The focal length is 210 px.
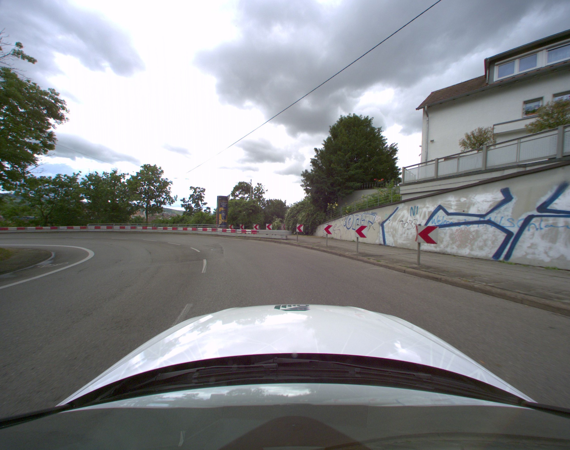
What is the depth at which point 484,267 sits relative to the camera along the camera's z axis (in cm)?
637

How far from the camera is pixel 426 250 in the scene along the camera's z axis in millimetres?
9804

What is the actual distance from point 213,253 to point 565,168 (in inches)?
535

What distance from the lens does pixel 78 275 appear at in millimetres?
7561

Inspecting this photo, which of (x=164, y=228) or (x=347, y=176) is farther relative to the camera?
(x=164, y=228)

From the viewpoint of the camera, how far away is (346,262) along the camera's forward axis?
25.9 feet

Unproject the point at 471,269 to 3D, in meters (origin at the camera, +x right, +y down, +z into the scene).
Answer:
(5.16, 1.29, 6.04)

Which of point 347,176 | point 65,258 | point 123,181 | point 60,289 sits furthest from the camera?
point 123,181

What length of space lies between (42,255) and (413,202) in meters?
22.1

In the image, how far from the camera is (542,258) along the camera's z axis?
20.7 ft

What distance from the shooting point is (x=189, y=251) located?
13076 mm

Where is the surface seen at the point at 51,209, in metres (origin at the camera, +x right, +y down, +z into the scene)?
(-38.71, -2.29, 34.71)

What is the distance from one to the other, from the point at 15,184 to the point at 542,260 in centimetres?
2583

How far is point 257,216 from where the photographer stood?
1349 inches

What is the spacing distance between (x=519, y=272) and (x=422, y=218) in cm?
483

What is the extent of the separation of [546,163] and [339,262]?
7.37 meters

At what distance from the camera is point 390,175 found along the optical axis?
75.5 feet

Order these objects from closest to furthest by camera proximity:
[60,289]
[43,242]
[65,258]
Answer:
[60,289] < [65,258] < [43,242]

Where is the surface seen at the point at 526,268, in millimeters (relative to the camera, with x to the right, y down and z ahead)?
(6919, 1280, 6208)

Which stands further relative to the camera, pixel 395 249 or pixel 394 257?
pixel 395 249

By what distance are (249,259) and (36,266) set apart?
34.2 ft

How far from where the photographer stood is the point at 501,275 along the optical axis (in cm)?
535

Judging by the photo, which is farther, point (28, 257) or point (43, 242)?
point (43, 242)
